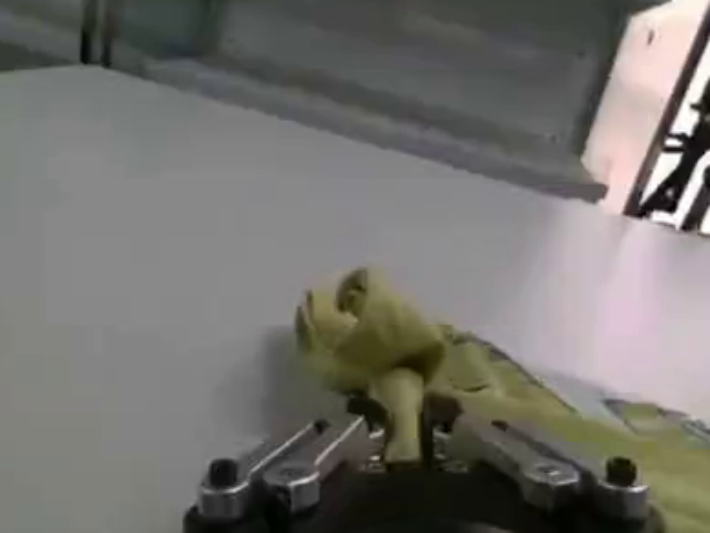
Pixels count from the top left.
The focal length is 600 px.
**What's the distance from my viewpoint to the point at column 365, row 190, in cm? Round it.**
50 cm.

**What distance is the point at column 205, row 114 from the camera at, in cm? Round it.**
60 cm.

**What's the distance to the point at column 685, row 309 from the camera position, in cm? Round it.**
42 cm.

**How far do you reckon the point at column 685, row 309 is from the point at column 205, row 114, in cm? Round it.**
46 cm.

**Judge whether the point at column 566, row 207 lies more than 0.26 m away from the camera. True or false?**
True.

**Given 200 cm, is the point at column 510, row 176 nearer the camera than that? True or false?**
True.

